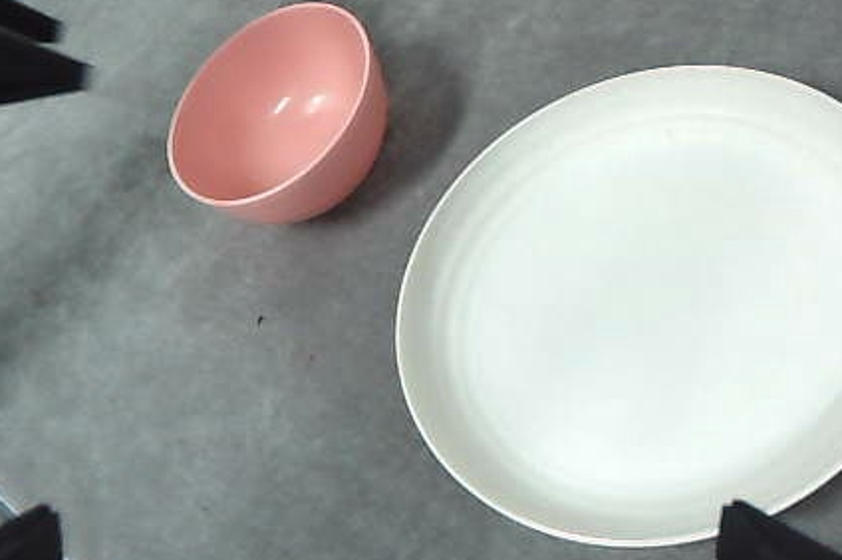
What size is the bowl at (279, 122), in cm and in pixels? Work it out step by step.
Actual span ≈ 12.1 cm
Edges: (234, 215), (339, 6)
Span in the image = sqrt((339 - 234)^2 + (215 - 6)^2) = 234 px
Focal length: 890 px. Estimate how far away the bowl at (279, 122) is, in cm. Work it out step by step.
Distance = focal length * actual span / span in the image = 890 * 12.1 / 234 = 46.0 cm
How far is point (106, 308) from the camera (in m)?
0.520
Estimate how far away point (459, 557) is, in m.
0.356
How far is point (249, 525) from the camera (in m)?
0.410
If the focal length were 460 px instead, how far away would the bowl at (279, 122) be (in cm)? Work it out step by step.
Distance = focal length * actual span / span in the image = 460 * 12.1 / 234 = 23.8 cm
